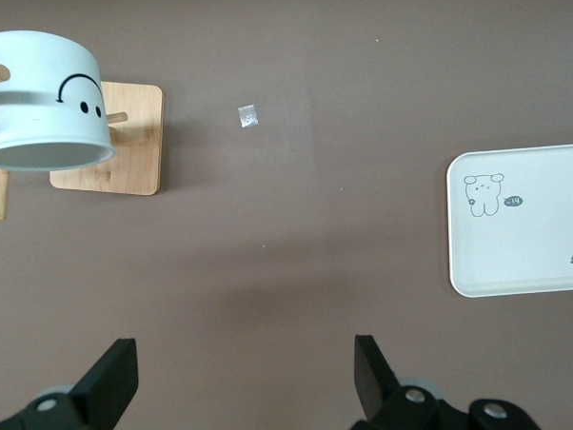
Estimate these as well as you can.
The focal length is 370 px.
> How far do the arm's fingertips sit from the white cup, in mm? Answer in a sentence.
Measured from the fingertips, the white cup is 219 mm away.
